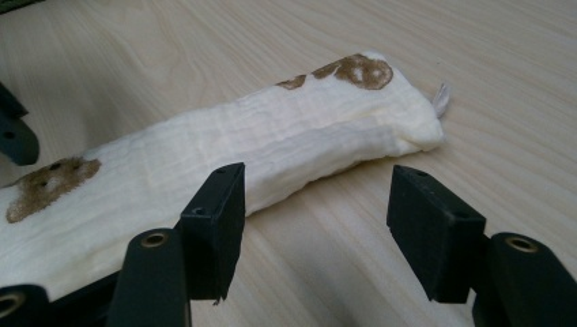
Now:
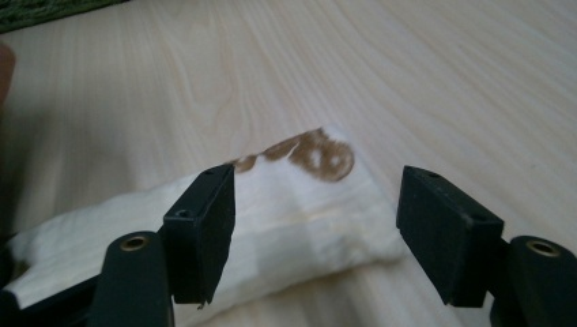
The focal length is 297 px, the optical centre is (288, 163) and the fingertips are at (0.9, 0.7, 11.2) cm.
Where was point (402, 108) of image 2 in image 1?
[331, 42]
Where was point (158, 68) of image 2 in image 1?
[101, 48]
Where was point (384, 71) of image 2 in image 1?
[310, 19]
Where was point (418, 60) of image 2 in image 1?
[336, 7]
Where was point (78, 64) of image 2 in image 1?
[10, 56]
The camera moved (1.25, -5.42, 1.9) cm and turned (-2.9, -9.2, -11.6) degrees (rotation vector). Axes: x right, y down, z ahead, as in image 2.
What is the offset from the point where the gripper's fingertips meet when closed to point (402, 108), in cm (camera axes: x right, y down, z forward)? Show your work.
Same point in image 1: (331, 42)
Lens distortion: small
Without the rotation = (331, 42) rotated by (2.9, 9.2, 11.6) degrees = (410, 35)
Parallax in y = 35 - 108 = -73 px
Pixels from centre = 35 - 163 = -128 px
Depth = (focal length * move down - pixels from centre * move ahead) / parallax = (297 * (-5.42) - (-128) * 1.9) / (-73) = (-1609.74 - (-243.2)) / (-73) = -1366.54 / (-73) = 18.7 cm
Right of the camera = (x - centre x) * depth / focal length = (402 - 288) * 18.7 / 297 = 7.2 cm
Down from the camera = (y - centre y) * depth / focal length = (108 - 163) * 18.7 / 297 = -3.5 cm
Offset = (right, down, depth) - fingertips = (7.2, -3.5, 18.7) - (0.9, 0.7, 11.2) = (6.3, -4.2, 7.5) cm
Between the fingers? no
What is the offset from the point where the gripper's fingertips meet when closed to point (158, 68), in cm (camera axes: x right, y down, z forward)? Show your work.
Same point in image 1: (101, 48)
Lens distortion: small
Without the rotation = (101, 48) rotated by (2.9, 9.2, 11.6) degrees = (184, 11)
Parallax in y = 11 - 68 = -57 px
Pixels from centre = 11 - 163 = -152 px
Depth = (focal length * move down - pixels from centre * move ahead) / parallax = (297 * (-5.42) - (-152) * 1.9) / (-57) = (-1609.74 - (-288.8)) / (-57) = -1320.94 / (-57) = 23.2 cm
Right of the camera = (x - centre x) * depth / focal length = (158 - 288) * 23.2 / 297 = -10.2 cm
Down from the camera = (y - centre y) * depth / focal length = (68 - 163) * 23.2 / 297 = -7.4 cm
Offset = (right, down, depth) - fingertips = (-10.2, -7.4, 23.2) - (0.9, 0.7, 11.2) = (-11.1, -8.1, 12.0) cm
Between the fingers? no
